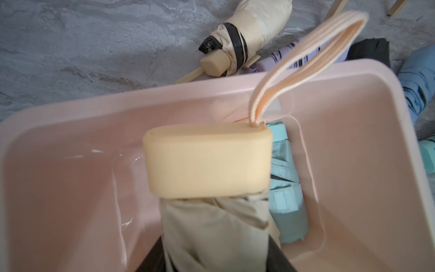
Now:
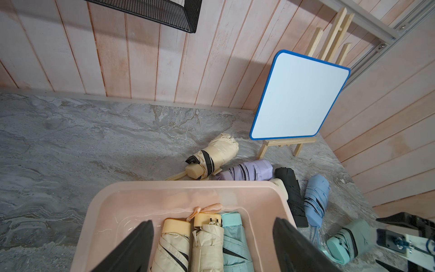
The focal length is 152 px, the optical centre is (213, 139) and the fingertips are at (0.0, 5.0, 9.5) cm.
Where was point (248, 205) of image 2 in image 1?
[304, 111]
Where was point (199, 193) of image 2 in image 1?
[220, 100]
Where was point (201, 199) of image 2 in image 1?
[225, 110]
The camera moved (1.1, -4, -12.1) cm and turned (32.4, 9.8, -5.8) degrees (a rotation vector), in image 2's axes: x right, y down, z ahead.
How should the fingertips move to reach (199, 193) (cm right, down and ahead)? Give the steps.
Same point in image 1: (220, 100)
Lens distortion: small
With the camera's turn undone = (220, 100) rotated by (-32.4, -9.8, 5.8) degrees = (193, 188)
Parallax in x = 193 - 199 = -6 px, too small to triangulate
Depth ≈ 24.8 cm
Right of the camera ≈ -2.4 cm
Down from the camera ≈ 8.2 cm
Offset = (right, down, depth) - fingertips = (-2.4, 8.2, 24.8) - (0.0, 5.0, 9.5) = (-2.4, 3.2, 15.3) cm
Would closing now pinch that exact spot? no
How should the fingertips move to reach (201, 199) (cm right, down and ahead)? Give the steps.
Same point in image 1: (225, 110)
Lens distortion: small
With the camera's turn undone = (225, 110) rotated by (-32.4, -9.8, 5.8) degrees = (197, 199)
Parallax in x = 197 - 201 = -4 px, too small to triangulate
Depth ≈ 26.8 cm
Right of the camera ≈ -2.0 cm
Down from the camera ≈ 9.9 cm
Offset = (right, down, depth) - fingertips = (-2.0, 9.9, 26.8) - (0.0, 5.0, 9.5) = (-2.0, 4.9, 17.3) cm
Would closing now pinch that exact spot? no
